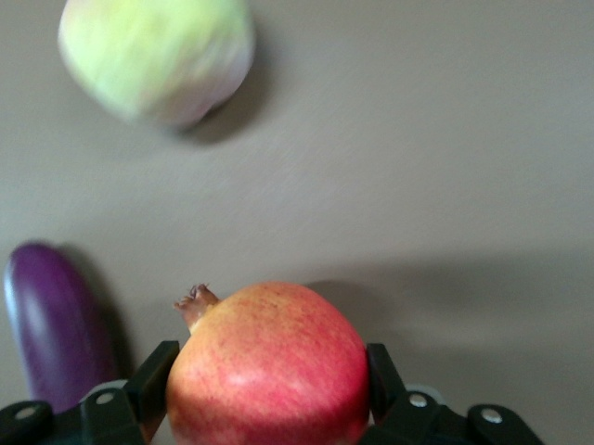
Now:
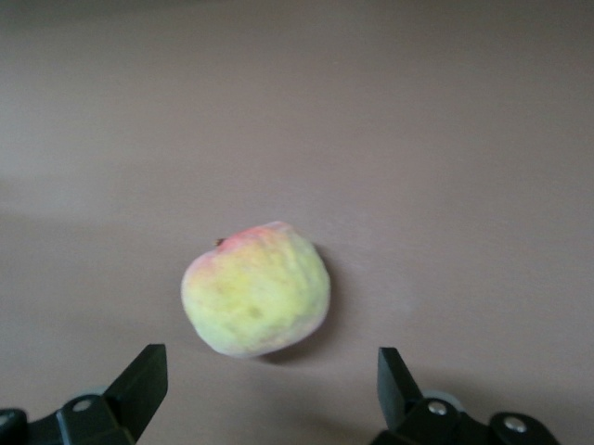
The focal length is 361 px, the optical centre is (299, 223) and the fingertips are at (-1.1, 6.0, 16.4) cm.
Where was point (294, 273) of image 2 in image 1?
out of view
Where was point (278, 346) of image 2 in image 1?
[200, 84]
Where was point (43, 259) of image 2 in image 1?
out of view
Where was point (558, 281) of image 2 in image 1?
out of view
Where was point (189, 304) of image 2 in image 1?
[73, 47]
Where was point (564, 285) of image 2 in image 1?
out of view
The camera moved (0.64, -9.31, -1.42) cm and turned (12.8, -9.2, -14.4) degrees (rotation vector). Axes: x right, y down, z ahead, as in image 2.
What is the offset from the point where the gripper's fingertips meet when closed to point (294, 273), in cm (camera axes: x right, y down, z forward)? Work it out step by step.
In image 1: out of view, so can't triangulate
Estimated depth ≈ 17.9 cm
Right of the camera = (x − centre x) × depth / focal length = (294 − 299) × 17.9 / 361 = -0.2 cm
Down from the camera = (y − centre y) × depth / focal length = (273 − 223) × 17.9 / 361 = 2.5 cm
From the fingertips = (right, down, depth) − fingertips = (-0.2, 2.5, 17.9) − (-1.1, 6.0, 16.4) = (0.9, -3.5, 1.5) cm
Between the fingers? no
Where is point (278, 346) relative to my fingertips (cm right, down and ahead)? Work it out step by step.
In image 1: (200, 84)
Lens distortion: small
Without the rotation = (200, 84) rotated by (-12.8, 9.2, 14.4) degrees = (289, 161)
Disparity in y = 161 − 346 = -185 px
Pixels from centre = 161 − 223 = -62 px
Depth = (focal length × move down − pixels from centre × move ahead) / disparity = (361 × (-9.31) − (-62) × (-1.42)) / (-185) = (-3360.91 − 88.04) / (-185) = -3448.95 / (-185) = 18.6 cm
Right of the camera = (x − centre x) × depth / focal length = (278 − 299) × 18.6 / 361 = -1.1 cm
Down from the camera = (y − centre y) × depth / focal length = (346 − 223) × 18.6 / 361 = 6.3 cm
From the fingertips = (right, down, depth) − fingertips = (-1.1, 6.3, 18.6) − (-1.1, 6.0, 16.4) = (0.0, 0.3, 2.2) cm
Between the fingers? no
